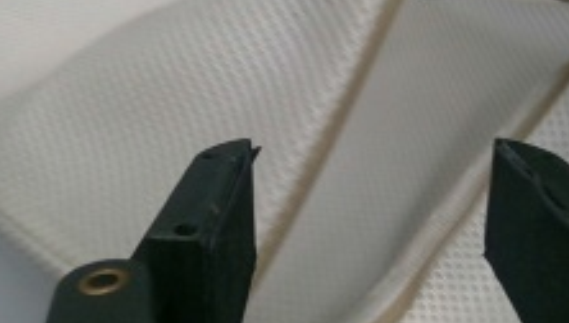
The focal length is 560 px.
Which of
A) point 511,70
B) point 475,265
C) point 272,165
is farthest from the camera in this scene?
point 511,70

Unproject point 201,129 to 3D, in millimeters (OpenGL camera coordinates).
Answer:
(-27, 11, -184)

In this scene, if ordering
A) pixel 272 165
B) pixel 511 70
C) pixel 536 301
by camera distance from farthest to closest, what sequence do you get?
1. pixel 511 70
2. pixel 272 165
3. pixel 536 301

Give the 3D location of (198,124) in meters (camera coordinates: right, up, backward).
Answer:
(-0.028, 0.012, -0.185)

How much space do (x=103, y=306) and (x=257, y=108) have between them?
117 mm

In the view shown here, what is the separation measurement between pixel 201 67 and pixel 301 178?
54 mm

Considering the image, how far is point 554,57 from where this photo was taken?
27.3 centimetres

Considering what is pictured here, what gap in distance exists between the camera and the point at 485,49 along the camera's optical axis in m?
0.289

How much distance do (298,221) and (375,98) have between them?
0.268 feet

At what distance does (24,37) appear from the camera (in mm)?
319

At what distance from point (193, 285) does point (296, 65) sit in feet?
0.366

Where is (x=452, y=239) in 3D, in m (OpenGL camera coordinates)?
(0.067, -0.031, -0.217)

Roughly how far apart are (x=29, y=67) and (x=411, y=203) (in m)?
0.215

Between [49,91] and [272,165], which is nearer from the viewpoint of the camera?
[272,165]

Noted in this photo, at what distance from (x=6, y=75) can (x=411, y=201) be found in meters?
0.221

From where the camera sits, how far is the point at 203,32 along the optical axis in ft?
0.625

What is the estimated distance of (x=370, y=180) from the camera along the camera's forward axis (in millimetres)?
236

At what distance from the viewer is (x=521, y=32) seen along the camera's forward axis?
29.3cm

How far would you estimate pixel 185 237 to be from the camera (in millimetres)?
72

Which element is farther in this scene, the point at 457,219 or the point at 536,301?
the point at 457,219

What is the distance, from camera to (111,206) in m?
0.195

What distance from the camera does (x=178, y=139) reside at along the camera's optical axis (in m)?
0.188

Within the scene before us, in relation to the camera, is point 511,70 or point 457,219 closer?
point 457,219
